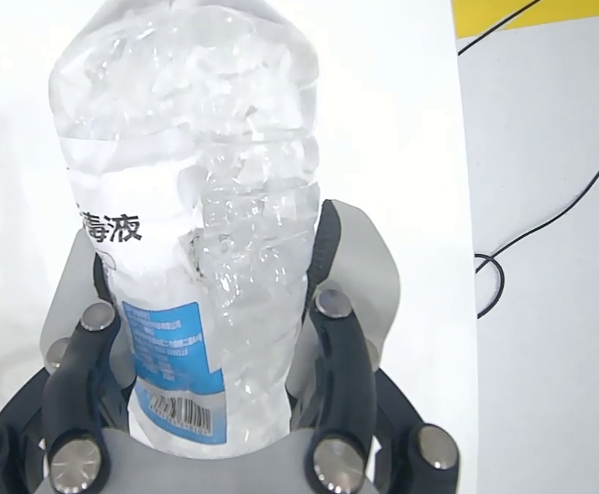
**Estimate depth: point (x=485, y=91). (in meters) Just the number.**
0.740

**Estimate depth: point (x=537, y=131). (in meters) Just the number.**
0.778

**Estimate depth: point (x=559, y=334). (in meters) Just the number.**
0.890

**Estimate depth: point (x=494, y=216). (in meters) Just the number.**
0.802

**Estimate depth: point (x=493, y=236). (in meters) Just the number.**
0.811

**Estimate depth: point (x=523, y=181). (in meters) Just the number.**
0.797

